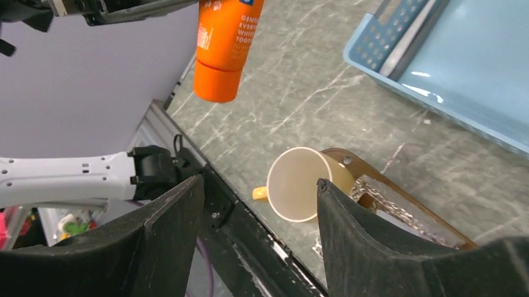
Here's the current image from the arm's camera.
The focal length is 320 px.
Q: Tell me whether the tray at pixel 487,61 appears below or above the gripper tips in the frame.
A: Above.
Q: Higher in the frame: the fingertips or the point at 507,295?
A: The fingertips.
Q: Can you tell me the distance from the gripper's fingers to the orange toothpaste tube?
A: 93 millimetres.
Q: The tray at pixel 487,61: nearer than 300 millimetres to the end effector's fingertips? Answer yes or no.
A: No.
